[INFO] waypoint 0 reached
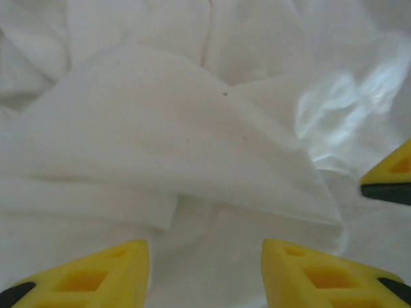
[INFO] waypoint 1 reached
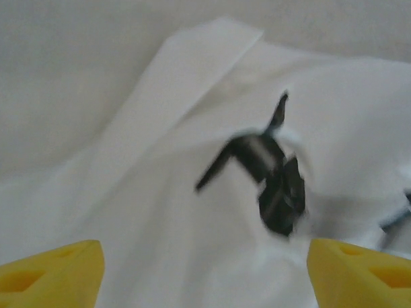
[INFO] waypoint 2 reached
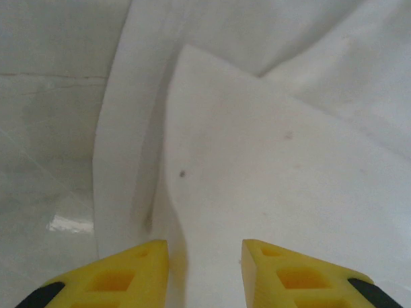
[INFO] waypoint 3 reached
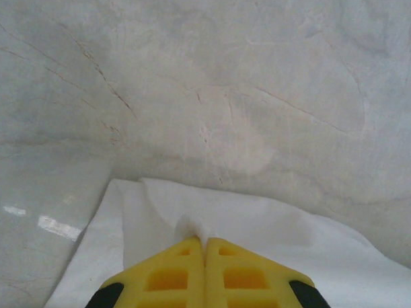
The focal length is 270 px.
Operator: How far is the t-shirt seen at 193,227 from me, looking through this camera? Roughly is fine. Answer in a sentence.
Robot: It's about 98 millimetres away.
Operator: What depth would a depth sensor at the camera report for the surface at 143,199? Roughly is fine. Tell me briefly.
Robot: Somewhere near 152 millimetres.
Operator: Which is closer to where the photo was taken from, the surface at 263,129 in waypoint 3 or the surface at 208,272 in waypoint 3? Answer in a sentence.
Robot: It's the surface at 208,272 in waypoint 3.
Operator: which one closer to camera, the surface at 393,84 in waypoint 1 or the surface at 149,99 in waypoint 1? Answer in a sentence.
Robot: Pretty sure it's the surface at 149,99 in waypoint 1.
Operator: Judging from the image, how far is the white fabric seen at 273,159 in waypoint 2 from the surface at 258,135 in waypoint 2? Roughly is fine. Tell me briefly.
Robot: Around 17 millimetres.
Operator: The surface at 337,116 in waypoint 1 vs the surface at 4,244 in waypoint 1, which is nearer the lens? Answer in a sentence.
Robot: The closer one is the surface at 4,244 in waypoint 1.
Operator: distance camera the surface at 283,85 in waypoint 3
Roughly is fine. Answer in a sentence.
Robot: The surface at 283,85 in waypoint 3 sits about 175 millimetres away.
